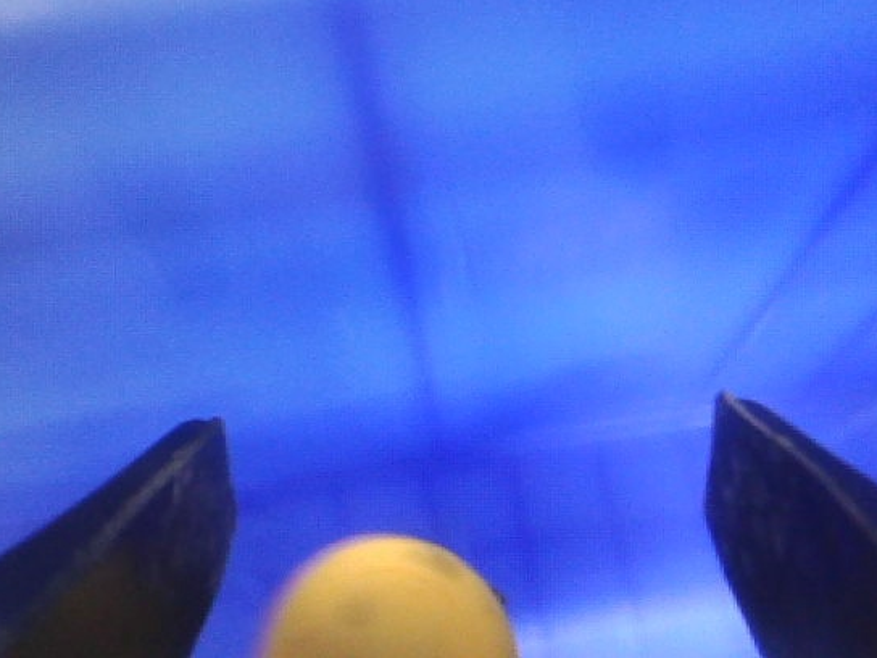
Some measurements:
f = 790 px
the blurred yellow button @ (390, 600) depth value ... 12.4cm.
the blurred yellow button @ (390, 600) L-R distance from jaws ... 1.2cm left.
hand-cam up/down offset from the gripper axis to the blurred yellow button @ (390, 600) ... 2.3cm down.
